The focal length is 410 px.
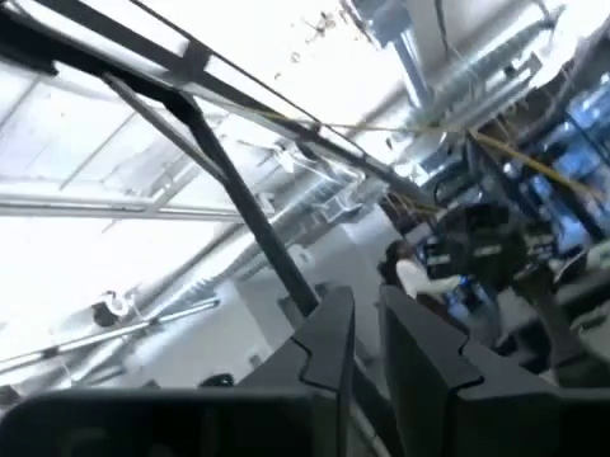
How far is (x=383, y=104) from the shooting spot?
4646 mm

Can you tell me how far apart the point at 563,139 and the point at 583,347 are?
19.437ft

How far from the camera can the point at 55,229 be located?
11.715 feet

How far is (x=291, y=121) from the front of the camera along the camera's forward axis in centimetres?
259.4

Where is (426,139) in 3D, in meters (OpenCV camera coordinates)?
(1.728, -1.272, 5.755)

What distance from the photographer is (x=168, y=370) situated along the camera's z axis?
5.467m

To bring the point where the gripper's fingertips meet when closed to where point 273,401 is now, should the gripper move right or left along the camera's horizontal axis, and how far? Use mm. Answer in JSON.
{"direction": "left", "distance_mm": 21}

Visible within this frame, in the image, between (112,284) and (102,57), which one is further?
(112,284)

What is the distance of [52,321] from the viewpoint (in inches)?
178.99

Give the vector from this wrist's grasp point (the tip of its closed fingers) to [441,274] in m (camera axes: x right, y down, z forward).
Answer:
(0.184, 0.049, 0.490)

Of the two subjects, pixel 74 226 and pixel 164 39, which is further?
pixel 74 226

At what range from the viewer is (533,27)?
4.798 metres

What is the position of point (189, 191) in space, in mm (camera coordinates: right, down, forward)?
(-1127, -370, 4165)

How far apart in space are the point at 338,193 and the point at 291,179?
70.2cm

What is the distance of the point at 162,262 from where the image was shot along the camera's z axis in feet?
16.592

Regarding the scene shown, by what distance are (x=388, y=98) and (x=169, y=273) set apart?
134.81 inches

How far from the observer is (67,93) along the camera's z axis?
270.1 centimetres

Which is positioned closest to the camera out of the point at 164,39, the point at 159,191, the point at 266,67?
the point at 164,39

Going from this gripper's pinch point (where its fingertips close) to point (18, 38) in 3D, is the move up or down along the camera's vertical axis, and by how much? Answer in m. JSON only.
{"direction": "up", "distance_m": 0.320}

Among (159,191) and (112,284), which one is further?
(112,284)

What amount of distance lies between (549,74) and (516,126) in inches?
31.61

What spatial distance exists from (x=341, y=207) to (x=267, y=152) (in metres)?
1.602

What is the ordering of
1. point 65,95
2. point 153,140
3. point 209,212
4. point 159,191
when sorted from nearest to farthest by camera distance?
point 65,95
point 153,140
point 159,191
point 209,212

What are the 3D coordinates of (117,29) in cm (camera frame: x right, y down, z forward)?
(-61.9, -66.0, 141.0)

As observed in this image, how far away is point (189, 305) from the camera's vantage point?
576.5 centimetres

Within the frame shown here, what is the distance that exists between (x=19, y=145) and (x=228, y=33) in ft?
5.033

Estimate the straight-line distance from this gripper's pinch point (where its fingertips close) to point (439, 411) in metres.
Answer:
0.043
